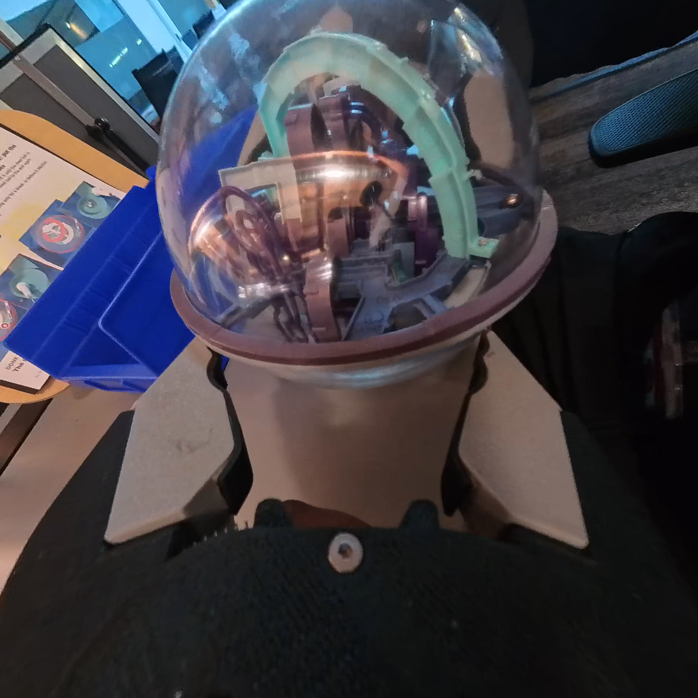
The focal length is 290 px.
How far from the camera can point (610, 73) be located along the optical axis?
1.320m

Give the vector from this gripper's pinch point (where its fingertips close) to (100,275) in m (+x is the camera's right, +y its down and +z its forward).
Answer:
(-0.296, -0.072, 0.196)

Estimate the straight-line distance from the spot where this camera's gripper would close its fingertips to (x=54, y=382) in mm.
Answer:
380

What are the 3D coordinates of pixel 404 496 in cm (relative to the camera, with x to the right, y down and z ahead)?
(2.8, 7.4, 14.8)

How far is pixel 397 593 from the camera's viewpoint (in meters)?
0.045

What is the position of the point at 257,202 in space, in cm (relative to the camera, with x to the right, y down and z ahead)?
(-2.6, -4.2, 8.4)

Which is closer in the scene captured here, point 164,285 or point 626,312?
point 164,285

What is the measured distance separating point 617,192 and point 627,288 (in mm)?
1096

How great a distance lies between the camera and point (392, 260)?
0.082 metres

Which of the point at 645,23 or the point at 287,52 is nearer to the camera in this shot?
the point at 287,52

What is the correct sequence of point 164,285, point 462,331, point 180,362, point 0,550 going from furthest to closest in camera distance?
1. point 0,550
2. point 164,285
3. point 180,362
4. point 462,331

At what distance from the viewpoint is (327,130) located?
8.1cm

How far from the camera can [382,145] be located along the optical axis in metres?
0.080

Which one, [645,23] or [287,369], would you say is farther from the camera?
[645,23]

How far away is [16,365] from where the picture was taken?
12.43 inches

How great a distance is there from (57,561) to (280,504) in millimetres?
39

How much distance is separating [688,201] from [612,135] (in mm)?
1014

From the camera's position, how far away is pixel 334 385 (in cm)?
10.4

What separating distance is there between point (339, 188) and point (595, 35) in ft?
1.119

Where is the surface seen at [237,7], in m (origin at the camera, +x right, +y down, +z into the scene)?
(-0.034, -0.104, 0.089)

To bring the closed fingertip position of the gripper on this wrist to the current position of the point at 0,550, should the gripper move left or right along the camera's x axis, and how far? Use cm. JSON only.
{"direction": "left", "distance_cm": 35.1}

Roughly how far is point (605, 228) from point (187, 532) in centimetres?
132.8

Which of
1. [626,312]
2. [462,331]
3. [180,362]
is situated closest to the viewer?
[462,331]

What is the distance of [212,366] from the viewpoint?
0.328 feet

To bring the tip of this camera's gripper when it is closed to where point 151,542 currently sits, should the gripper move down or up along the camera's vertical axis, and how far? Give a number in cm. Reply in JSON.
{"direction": "down", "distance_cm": 5.1}

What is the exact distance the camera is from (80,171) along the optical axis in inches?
15.58

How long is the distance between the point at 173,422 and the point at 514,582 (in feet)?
0.270
